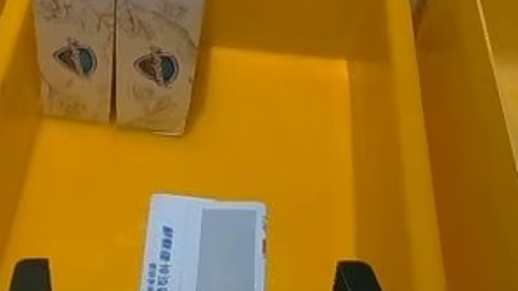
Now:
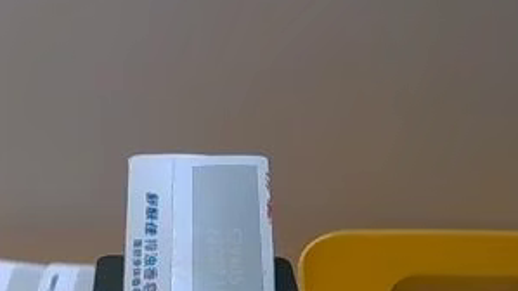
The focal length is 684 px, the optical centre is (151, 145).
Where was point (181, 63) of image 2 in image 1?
out of view
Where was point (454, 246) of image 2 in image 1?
out of view
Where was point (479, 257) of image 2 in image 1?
out of view
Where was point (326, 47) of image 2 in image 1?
out of view
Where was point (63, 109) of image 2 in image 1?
out of view
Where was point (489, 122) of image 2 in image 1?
out of view
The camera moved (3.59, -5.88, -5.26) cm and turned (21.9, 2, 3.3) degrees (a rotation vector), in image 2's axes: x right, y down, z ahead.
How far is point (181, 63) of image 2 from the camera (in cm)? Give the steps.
Same point in image 1: out of view, so can't triangulate
Estimated depth ≈ 33.3 cm
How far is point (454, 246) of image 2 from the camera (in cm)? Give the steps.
Same point in image 1: out of view, so can't triangulate
Estimated depth ≈ 37.1 cm
